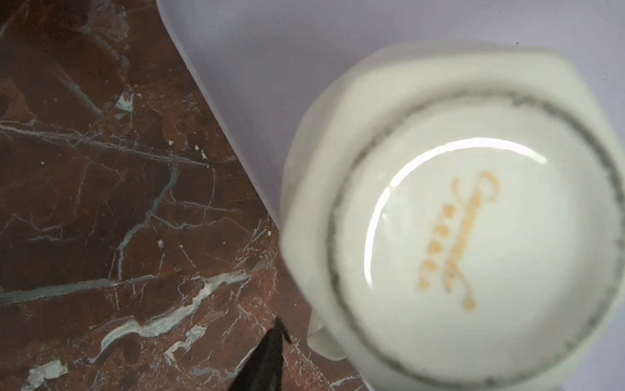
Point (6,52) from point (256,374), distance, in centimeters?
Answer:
I'd say 23 cm.
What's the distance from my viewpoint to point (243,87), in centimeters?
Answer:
Estimated at 15 cm.
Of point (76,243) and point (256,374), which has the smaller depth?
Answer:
I'd say point (256,374).
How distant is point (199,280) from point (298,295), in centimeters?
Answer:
That's roughly 6 cm.
